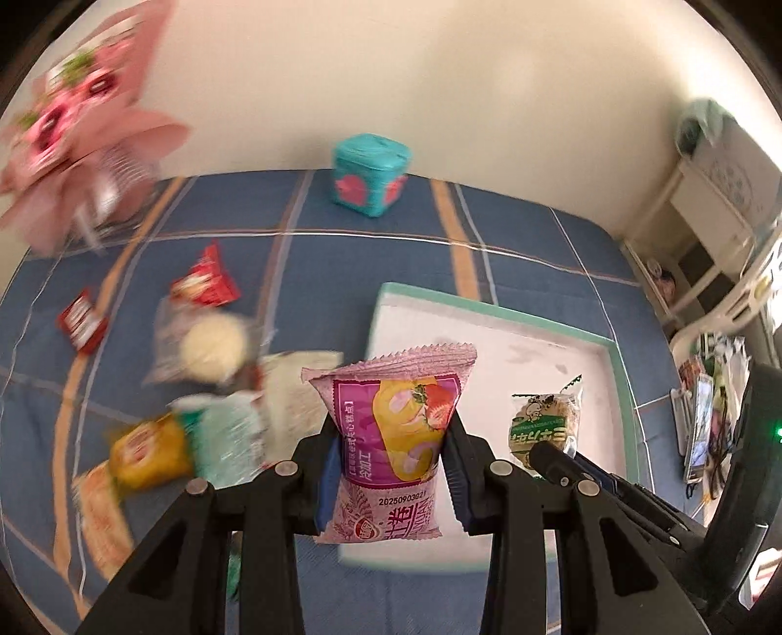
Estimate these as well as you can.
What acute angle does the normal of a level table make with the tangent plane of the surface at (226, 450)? approx. 31°
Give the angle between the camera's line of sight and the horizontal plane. approx. 55°
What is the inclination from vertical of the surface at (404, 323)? approx. 88°
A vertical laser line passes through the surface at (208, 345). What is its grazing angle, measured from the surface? approx. 72°
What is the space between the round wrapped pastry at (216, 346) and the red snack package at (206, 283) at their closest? approx. 0.8 inches
